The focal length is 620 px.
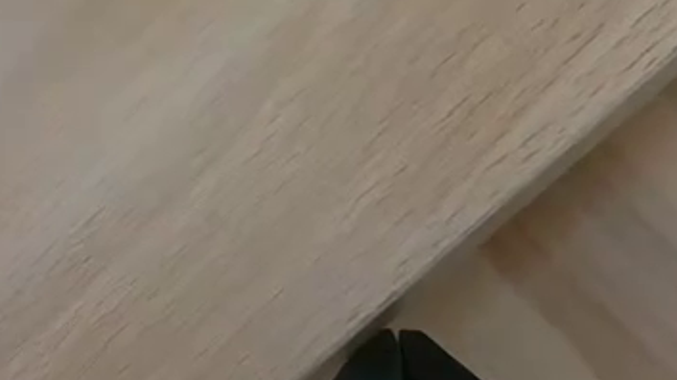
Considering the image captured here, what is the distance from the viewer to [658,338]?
120mm

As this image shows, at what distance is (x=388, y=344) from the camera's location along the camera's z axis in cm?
9.5

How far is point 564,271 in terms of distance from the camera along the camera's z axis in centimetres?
13.0

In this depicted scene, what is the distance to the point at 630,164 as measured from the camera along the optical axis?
132 millimetres

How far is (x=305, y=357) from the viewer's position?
0.401 feet

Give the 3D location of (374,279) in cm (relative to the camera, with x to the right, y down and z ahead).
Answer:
(0.7, 1.8, 12.2)

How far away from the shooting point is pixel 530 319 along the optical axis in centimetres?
12.8

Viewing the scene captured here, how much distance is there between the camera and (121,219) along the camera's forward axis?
140mm

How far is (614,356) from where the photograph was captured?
121mm

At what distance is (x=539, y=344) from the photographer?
0.12 m
